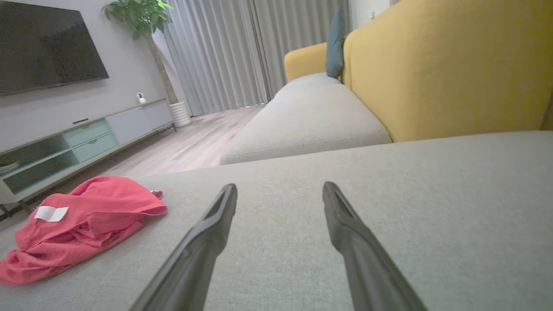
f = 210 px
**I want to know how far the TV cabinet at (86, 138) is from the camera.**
It's roughly 6.4 ft from the lens.

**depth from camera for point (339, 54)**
5.2 ft from the camera.

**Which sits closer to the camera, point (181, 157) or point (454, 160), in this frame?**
Point (454, 160).

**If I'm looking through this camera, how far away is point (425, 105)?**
1.6 ft or so.

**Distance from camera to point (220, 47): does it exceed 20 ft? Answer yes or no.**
no

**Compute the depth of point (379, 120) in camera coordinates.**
Close to 2.3 ft.

